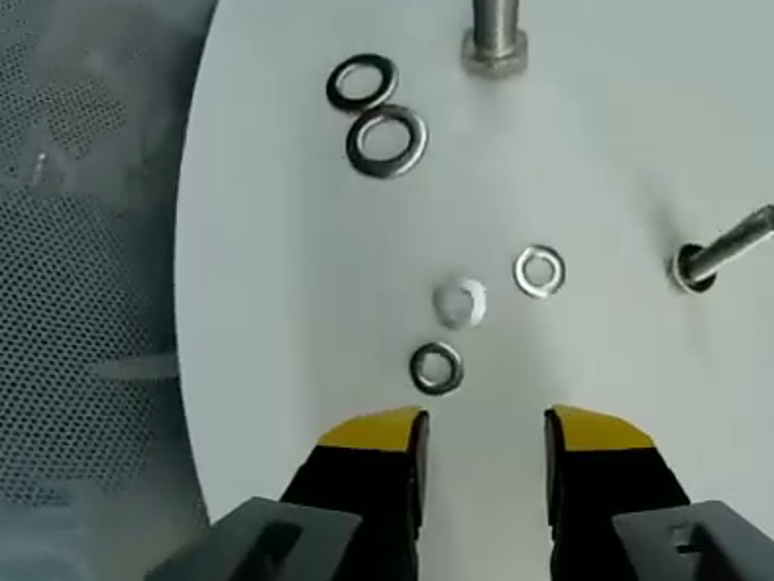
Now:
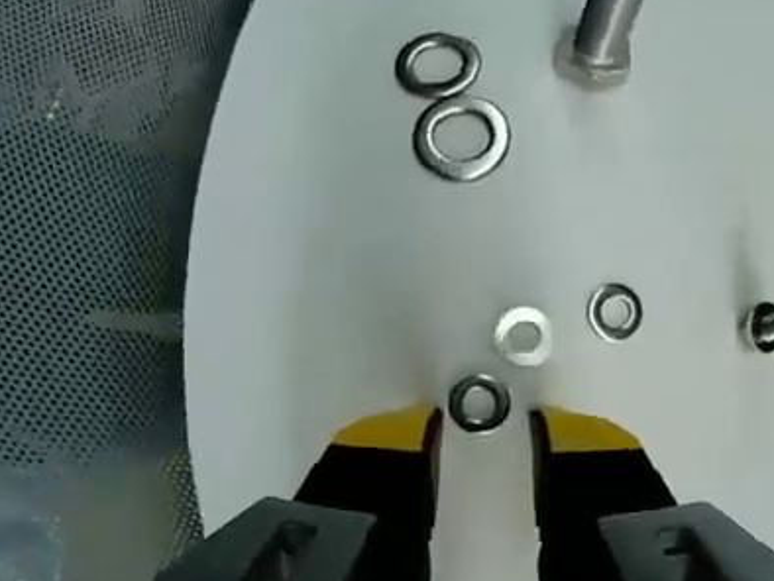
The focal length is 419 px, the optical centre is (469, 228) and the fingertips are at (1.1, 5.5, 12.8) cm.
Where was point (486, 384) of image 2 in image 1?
[439, 351]
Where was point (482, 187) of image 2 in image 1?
[410, 180]
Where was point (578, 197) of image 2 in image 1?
[494, 175]
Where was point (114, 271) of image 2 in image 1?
[113, 321]
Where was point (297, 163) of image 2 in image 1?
[254, 188]
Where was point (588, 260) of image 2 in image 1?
[510, 227]
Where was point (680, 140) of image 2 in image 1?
[587, 109]
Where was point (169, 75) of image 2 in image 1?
[141, 129]
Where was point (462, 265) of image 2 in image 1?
[401, 250]
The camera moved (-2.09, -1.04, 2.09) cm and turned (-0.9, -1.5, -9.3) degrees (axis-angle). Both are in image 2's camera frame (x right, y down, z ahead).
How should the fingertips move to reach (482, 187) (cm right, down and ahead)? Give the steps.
Match in image 1: (410, 180)
Lens distortion: small
With the camera's turn undone = (410, 180) rotated by (0.9, 1.5, 9.3) degrees = (430, 165)
Parallax in x = 430 − 482 = -52 px
Pixels from centre = 430 − 469 = -39 px
Depth = (focal length × move right − pixels from centre × move ahead) ÷ parallax = (419 × (-2.09) − (-39) × 2.09) ÷ (-52) = (-875.71 − (-81.51)) ÷ (-52) = -794.2 ÷ (-52) = 15.3 cm
Right of the camera = (x − centre x) × depth ÷ focal length = (482 − 469) × 15.3 ÷ 419 = 0.5 cm
Down from the camera = (y − centre y) × depth ÷ focal length = (187 − 228) × 15.3 ÷ 419 = -1.5 cm
Offset = (right, down, depth) − fingertips = (0.5, -1.5, 15.3) − (1.1, 5.5, 12.8) = (-0.6, -7.0, 2.5) cm
Between the fingers? no
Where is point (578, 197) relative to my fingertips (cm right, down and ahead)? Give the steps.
Match in image 1: (494, 175)
Lens distortion: small
With the camera's turn undone = (494, 175) rotated by (0.9, 1.5, 9.3) degrees = (514, 174)
Parallax in x = 514 − 578 = -64 px
Pixels from centre = 514 − 469 = 45 px
Depth = (focal length × move right − pixels from centre × move ahead) ÷ parallax = (419 × (-2.09) − 45 × 2.09) ÷ (-64) = (-875.71 − 94.05) ÷ (-64) = -969.76 ÷ (-64) = 15.2 cm
Right of the camera ≈ 4.1 cm
Down from the camera ≈ -1.2 cm
Offset = (right, down, depth) − fingertips = (4.1, -1.2, 15.2) − (1.1, 5.5, 12.8) = (3.0, -6.7, 2.4) cm
Between the fingers? no
